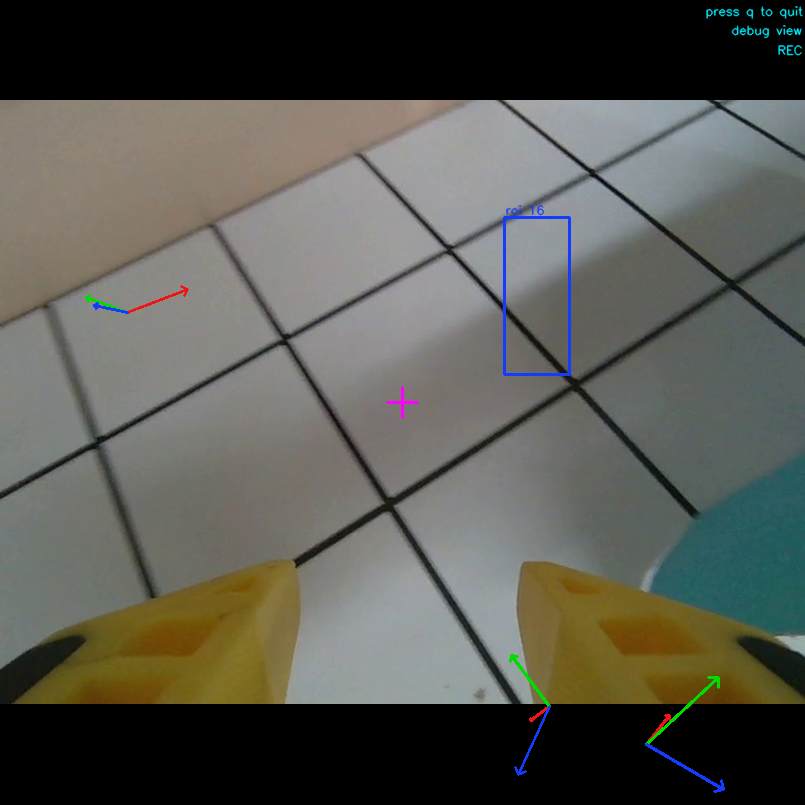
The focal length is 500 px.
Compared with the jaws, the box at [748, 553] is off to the right.
